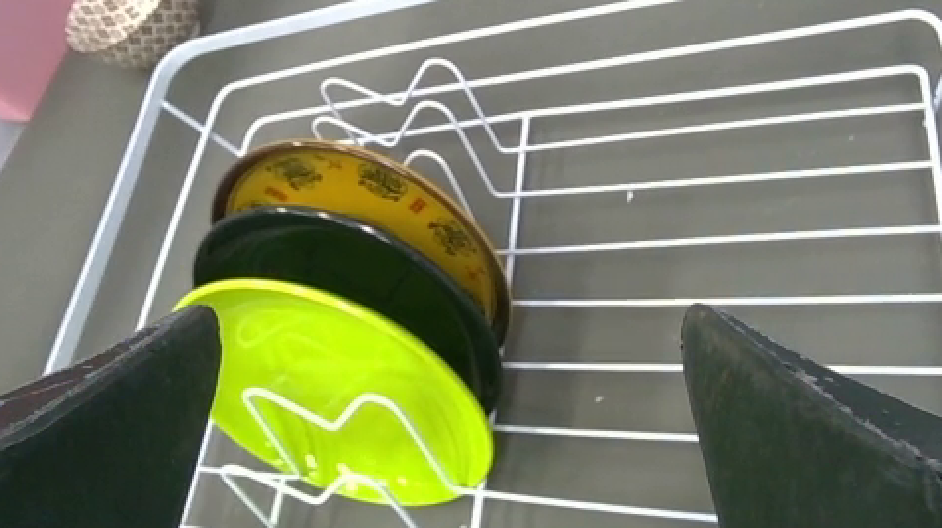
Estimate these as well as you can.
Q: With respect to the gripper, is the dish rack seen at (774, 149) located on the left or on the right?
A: Right.
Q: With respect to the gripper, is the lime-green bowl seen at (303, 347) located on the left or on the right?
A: Left.
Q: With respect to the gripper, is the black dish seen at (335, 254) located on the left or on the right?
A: Left.
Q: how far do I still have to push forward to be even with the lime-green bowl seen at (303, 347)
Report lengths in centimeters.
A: 8.3 cm.
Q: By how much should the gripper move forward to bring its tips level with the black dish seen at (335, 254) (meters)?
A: 0.110 m.
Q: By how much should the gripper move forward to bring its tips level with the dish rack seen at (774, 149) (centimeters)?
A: 18.7 cm.
